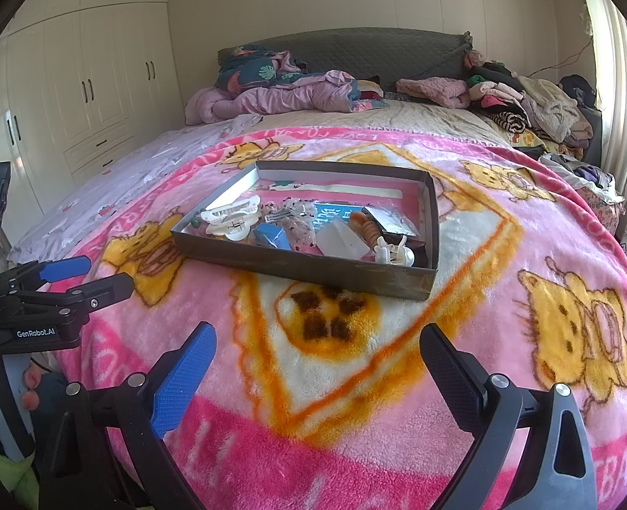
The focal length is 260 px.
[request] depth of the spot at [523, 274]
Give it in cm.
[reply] 22.1 centimetres.
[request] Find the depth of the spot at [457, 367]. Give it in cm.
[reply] 7.4 centimetres.
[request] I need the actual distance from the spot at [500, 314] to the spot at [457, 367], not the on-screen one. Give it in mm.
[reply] 165 millimetres.
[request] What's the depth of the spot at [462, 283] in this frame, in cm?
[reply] 22.4 centimetres.
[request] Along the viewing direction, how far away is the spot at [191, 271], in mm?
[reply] 281 millimetres.
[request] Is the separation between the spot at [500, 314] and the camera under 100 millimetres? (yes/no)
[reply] No.
